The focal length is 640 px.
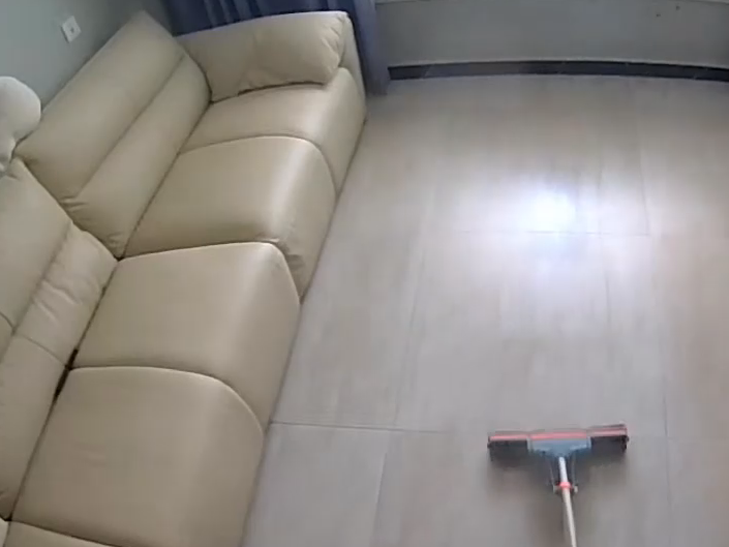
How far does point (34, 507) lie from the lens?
1558mm

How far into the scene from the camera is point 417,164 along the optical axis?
8.623 ft

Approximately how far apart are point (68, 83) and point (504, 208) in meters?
1.689

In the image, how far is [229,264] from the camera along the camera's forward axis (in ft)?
6.129

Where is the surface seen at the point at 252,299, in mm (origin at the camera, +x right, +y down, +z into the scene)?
(-333, 72, 1870)

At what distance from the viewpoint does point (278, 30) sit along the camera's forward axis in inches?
95.89

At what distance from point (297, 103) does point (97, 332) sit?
3.742ft

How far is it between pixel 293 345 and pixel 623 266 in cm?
114.3

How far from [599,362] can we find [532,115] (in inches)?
49.49

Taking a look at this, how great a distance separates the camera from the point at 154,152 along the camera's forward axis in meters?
2.313

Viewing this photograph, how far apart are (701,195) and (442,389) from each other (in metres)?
1.221

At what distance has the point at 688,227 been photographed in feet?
6.751

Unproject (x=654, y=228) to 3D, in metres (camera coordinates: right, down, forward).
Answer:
(1.033, -0.182, 2.122)

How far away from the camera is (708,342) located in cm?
172.6

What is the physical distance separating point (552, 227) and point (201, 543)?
1599 millimetres

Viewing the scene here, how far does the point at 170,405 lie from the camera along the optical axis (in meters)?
1.604

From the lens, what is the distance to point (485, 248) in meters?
2.278

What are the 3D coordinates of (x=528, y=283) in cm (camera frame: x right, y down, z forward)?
(54.9, 3.1, 208.7)
